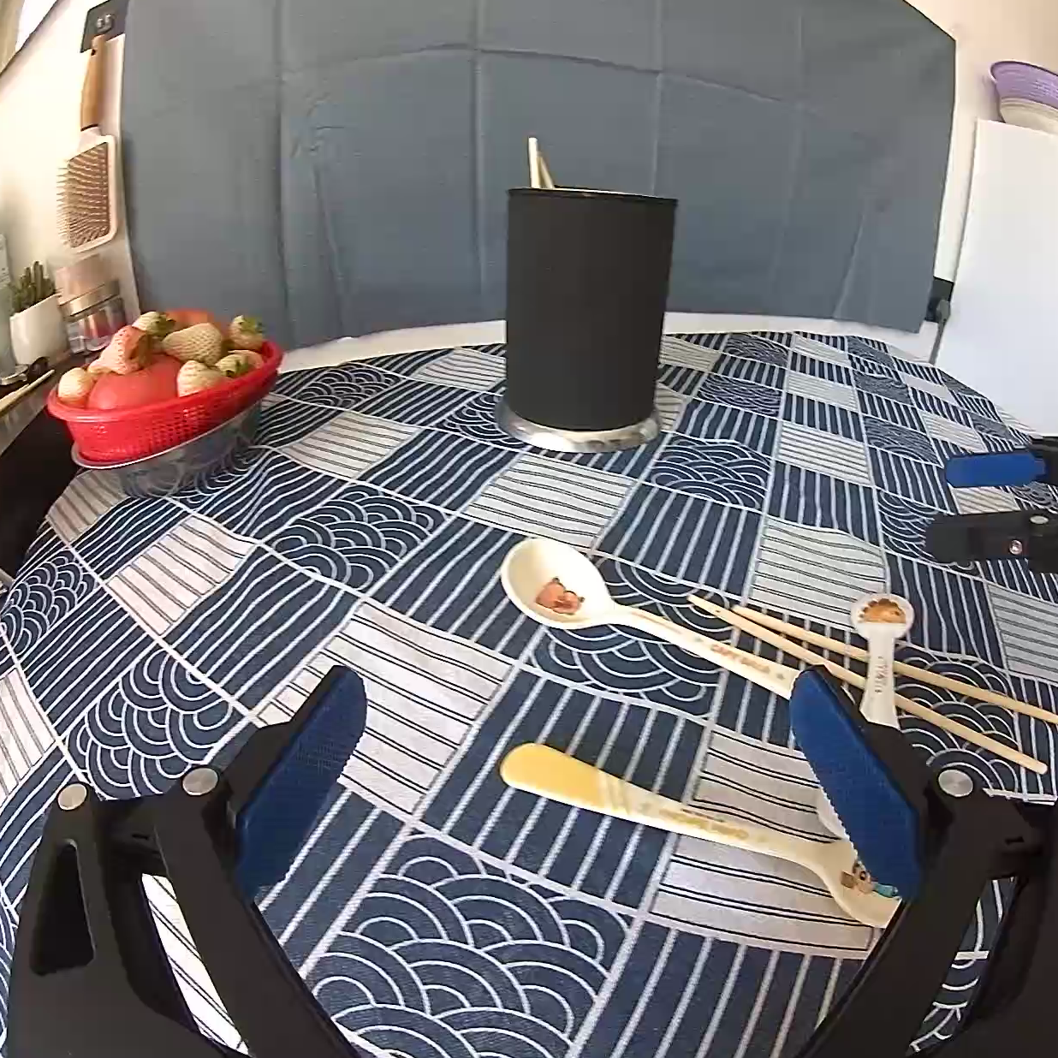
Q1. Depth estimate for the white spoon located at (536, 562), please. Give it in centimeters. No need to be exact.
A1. around 23cm

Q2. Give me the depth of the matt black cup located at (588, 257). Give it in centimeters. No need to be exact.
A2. around 27cm

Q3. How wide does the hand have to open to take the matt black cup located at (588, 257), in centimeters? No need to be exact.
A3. around 10cm

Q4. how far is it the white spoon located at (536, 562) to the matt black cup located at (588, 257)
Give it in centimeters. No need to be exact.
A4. around 17cm

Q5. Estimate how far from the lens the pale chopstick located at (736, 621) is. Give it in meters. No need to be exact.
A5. around 0.22m

